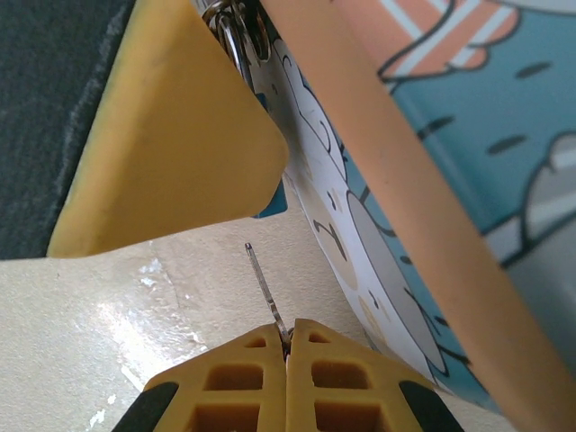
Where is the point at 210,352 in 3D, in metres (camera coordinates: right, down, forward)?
(-0.017, 0.030, 0.075)

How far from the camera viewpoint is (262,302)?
0.125 m

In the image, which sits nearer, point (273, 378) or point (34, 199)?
point (34, 199)

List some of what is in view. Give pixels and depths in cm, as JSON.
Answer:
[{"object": "key", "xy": [266, 288], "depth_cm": 12.5}]

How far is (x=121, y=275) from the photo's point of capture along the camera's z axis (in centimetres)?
13.7

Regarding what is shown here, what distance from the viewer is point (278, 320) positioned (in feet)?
0.375

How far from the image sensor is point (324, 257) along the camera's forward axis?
124 mm

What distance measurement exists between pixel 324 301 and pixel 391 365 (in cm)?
5.2

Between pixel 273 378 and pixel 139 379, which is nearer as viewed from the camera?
pixel 273 378

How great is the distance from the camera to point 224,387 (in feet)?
0.240

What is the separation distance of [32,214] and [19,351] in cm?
13.4

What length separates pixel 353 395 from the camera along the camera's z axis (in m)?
0.060

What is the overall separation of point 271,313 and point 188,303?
0.032m

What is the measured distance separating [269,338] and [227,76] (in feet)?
0.192

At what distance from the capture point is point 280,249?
0.418ft

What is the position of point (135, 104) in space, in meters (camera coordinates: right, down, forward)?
(-0.019, -0.014, 0.043)

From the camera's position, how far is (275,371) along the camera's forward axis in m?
0.068

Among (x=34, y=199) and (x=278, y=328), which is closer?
(x=34, y=199)
